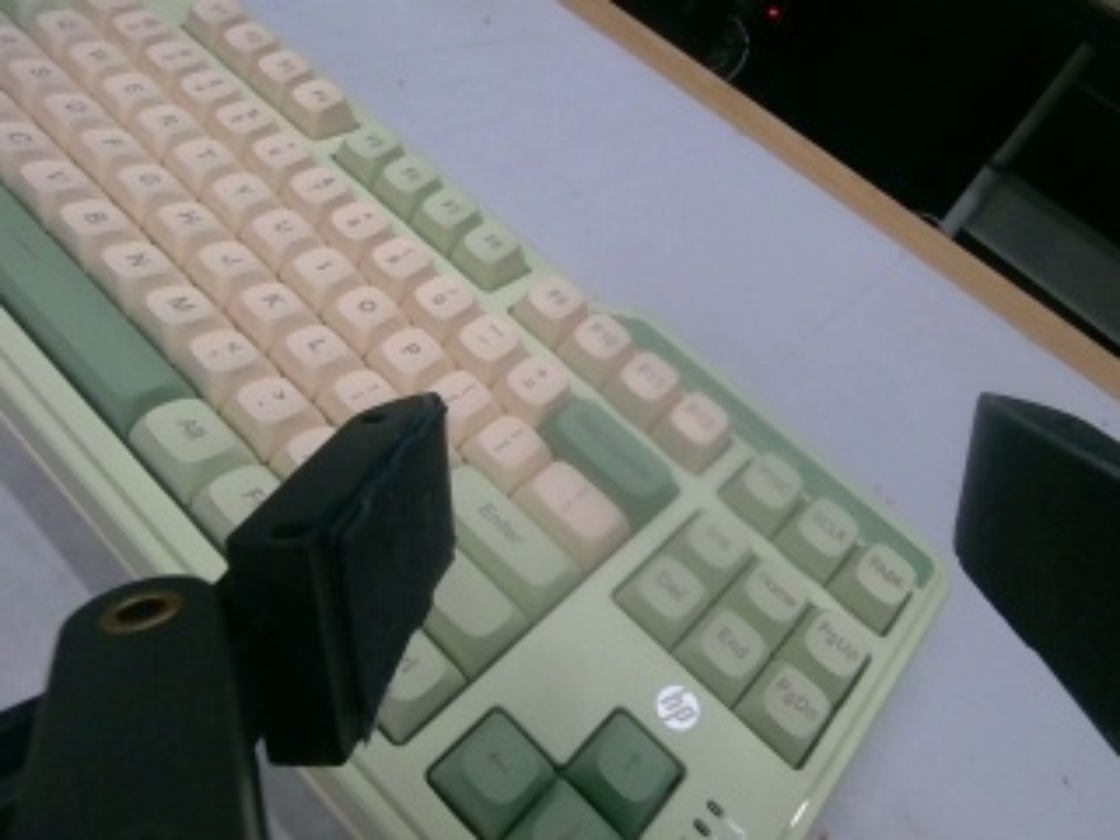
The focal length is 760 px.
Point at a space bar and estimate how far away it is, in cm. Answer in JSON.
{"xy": [124, 376], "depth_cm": 17.2}
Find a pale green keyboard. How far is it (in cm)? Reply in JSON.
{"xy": [208, 271], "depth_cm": 20.0}
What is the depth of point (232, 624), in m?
0.07
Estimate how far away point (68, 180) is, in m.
0.20
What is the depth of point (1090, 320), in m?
1.51
